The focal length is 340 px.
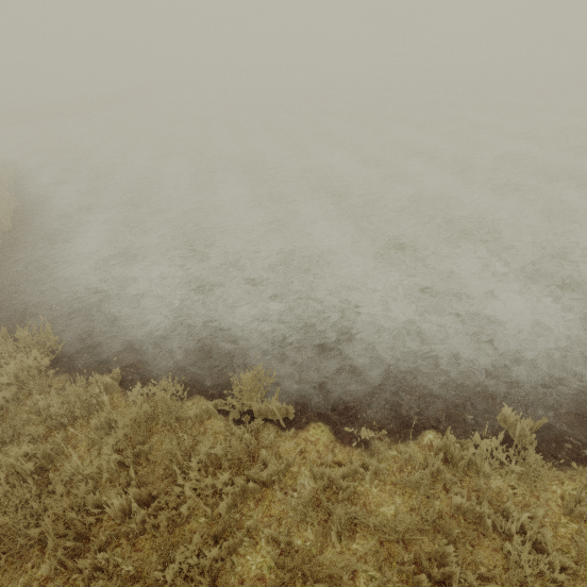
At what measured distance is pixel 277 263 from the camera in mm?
8329

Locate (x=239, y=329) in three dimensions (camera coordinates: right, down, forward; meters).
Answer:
(-1.01, 0.68, 6.32)

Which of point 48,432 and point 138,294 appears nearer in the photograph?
point 48,432

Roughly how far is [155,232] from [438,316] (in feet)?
27.5

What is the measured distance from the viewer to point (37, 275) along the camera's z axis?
8.67m

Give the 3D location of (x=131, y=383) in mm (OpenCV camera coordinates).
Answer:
(-2591, 1442, 5330)

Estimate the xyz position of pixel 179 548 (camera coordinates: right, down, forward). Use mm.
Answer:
(-1075, 2396, 3059)

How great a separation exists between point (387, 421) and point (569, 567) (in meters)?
2.05

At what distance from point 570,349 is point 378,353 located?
2891mm

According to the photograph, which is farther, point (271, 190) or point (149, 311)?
point (271, 190)

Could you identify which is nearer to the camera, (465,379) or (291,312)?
(465,379)

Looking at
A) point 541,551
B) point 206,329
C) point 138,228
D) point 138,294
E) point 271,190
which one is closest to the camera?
point 541,551

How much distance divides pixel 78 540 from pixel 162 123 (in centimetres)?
3121

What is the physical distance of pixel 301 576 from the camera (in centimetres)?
287

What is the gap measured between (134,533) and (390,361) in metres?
4.00

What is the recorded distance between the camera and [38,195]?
14.5 metres

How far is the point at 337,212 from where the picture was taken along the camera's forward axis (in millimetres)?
10584

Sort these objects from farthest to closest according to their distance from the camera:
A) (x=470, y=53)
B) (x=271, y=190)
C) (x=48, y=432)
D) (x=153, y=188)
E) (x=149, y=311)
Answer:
(x=470, y=53) > (x=153, y=188) > (x=271, y=190) > (x=149, y=311) > (x=48, y=432)

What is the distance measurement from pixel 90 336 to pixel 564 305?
873 centimetres

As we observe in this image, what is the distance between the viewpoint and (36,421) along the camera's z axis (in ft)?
15.9

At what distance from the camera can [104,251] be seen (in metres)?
9.60

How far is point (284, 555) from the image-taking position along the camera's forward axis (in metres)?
3.25
